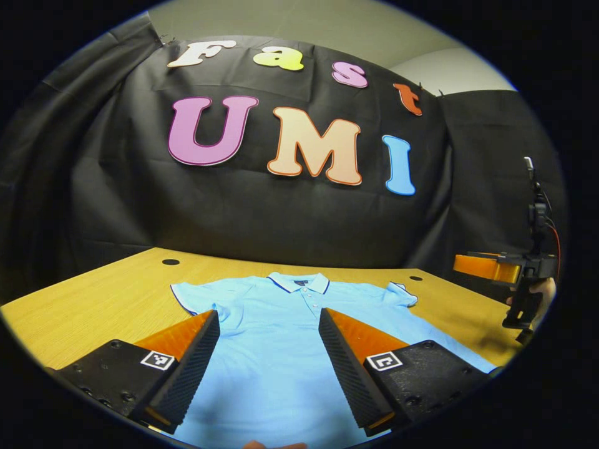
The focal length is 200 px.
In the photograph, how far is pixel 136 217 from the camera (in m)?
0.52

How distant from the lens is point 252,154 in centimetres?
57.7

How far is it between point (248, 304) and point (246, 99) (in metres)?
0.71

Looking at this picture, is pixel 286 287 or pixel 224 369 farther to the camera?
pixel 286 287

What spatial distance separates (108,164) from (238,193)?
570 millimetres

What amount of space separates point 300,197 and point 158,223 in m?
0.48

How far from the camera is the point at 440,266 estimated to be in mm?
637

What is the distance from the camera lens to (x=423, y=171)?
0.69 metres

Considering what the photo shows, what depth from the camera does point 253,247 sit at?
61.6 centimetres

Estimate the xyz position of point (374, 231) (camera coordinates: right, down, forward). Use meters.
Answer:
(0.266, 0.025, 0.675)

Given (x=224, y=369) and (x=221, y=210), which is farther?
(x=221, y=210)

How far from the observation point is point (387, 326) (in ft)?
0.92

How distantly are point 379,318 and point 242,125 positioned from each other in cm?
70.1

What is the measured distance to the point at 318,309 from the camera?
35.1 cm

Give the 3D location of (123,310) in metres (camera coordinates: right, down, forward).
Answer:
(-0.277, 0.158, 0.196)

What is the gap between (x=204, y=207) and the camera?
56.7cm

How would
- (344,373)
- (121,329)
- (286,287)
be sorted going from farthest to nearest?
(286,287), (121,329), (344,373)

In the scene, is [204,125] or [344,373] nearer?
[344,373]

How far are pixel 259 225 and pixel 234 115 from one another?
434 millimetres

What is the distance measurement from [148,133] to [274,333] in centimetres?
79.7

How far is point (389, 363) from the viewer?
0.194ft

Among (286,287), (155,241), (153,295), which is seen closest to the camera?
(153,295)

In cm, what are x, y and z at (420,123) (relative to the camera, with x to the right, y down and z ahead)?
(59.0, -53.6, 69.5)
